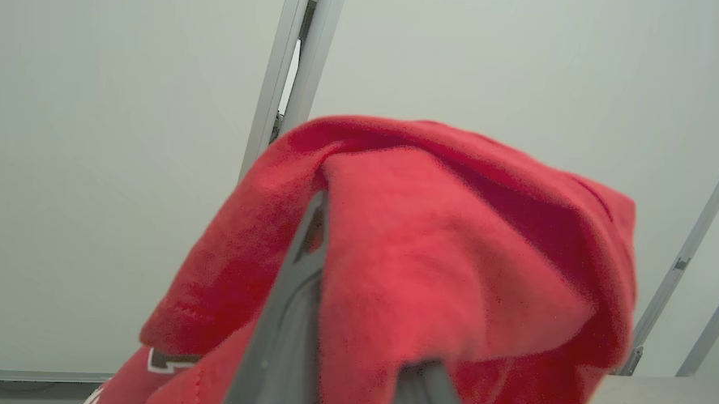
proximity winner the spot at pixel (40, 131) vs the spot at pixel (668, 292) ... the spot at pixel (40, 131)
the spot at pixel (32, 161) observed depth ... 50.2 centimeters
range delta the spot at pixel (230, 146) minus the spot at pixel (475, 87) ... -9.1 centimeters
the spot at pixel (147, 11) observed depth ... 47.9 centimeters
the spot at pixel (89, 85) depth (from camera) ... 49.0 centimeters
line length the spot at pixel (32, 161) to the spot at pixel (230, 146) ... 26.0 centimeters
